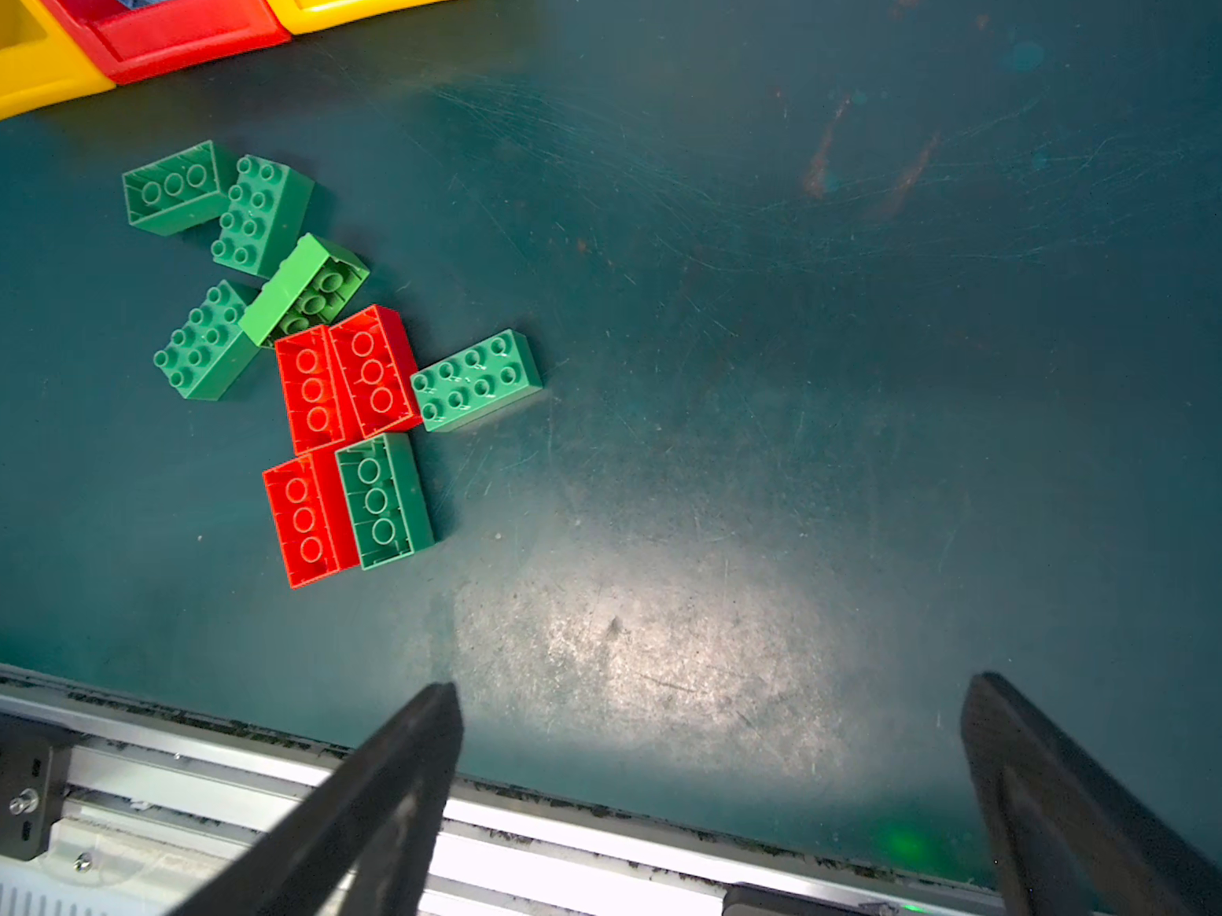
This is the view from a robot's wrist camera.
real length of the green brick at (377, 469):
6.5 cm
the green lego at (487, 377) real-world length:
6.7 cm
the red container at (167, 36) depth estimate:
31.0 cm
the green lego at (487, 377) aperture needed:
3.3 cm
